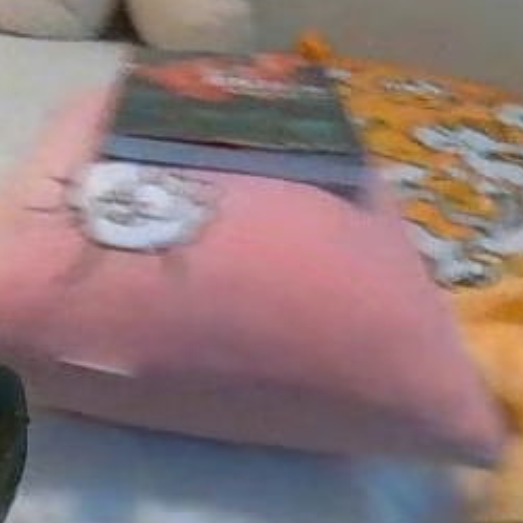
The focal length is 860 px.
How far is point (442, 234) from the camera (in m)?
0.743
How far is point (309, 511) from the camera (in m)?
0.424
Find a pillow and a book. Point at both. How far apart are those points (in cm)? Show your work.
Pillow: pixel (232, 307), depth ≈ 36.9 cm
Book: pixel (265, 114), depth ≈ 48.9 cm
Offset across the image ≈ 11.8 cm
Depth offset = 48.9 − 36.9 = 12.0 cm
Distance = √(offset across the image² + depth offset²) = √(11.8² + 12.0²) = 16.8 cm
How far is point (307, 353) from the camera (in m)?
0.369
